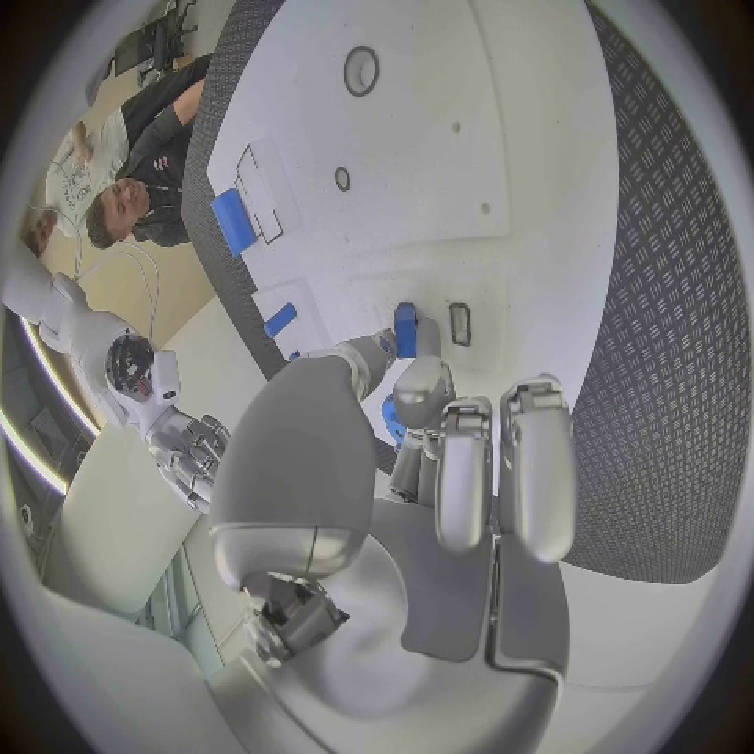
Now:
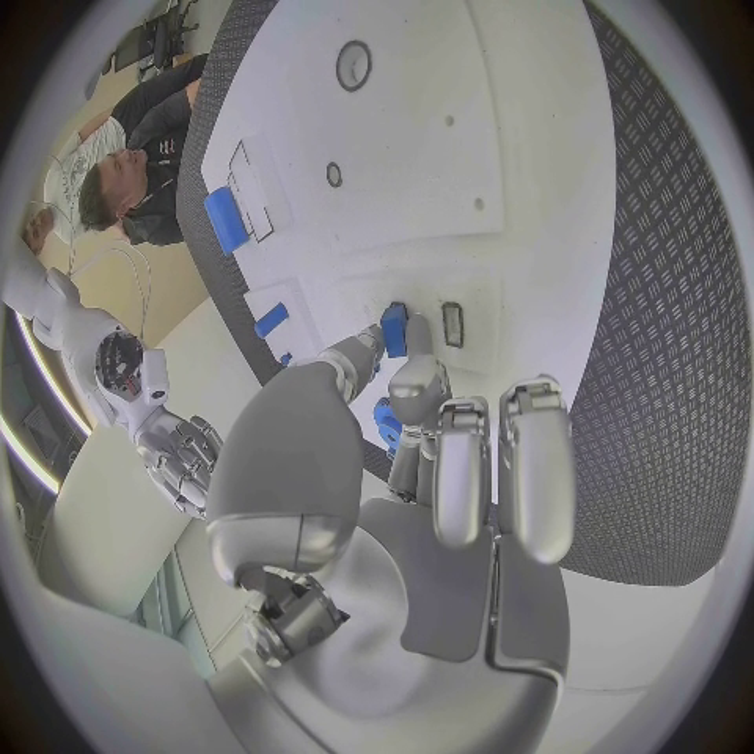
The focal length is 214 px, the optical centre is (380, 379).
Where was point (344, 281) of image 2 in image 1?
[353, 282]
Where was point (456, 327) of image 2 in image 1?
[463, 326]
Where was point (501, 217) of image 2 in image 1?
[507, 221]
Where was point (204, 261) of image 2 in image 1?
[212, 262]
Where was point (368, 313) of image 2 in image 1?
[377, 312]
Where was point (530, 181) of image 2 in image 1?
[534, 185]
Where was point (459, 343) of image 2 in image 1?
[466, 341]
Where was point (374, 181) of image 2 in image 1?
[383, 185]
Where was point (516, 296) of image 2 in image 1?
[521, 296]
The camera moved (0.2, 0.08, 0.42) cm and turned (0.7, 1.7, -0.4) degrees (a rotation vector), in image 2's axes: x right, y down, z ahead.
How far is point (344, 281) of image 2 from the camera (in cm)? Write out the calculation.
Same point in image 1: (353, 282)
Lens distortion: too large to triangulate
Depth by eye ~ 15.2 cm
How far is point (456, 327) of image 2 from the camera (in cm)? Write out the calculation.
Same point in image 1: (463, 326)
Lens distortion: too large to triangulate
Depth by eye ~ 11.7 cm
